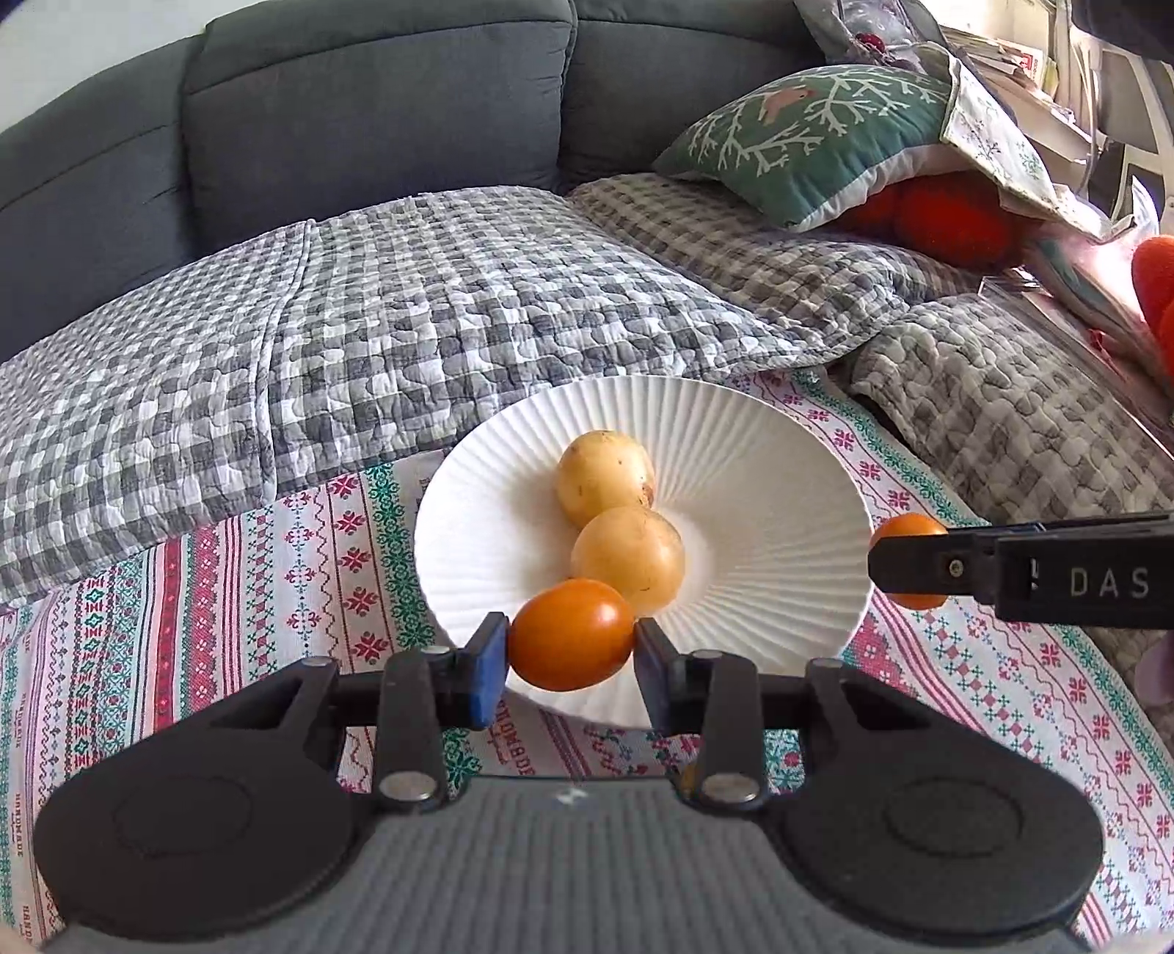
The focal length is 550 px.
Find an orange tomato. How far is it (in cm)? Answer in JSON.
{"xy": [572, 637], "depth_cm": 13.9}
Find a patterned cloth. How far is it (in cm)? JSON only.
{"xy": [128, 650], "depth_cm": 23.0}
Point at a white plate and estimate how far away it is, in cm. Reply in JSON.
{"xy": [768, 514], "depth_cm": 26.6}
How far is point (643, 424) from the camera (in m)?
0.309
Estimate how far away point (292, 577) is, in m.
0.265
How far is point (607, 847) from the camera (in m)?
0.051
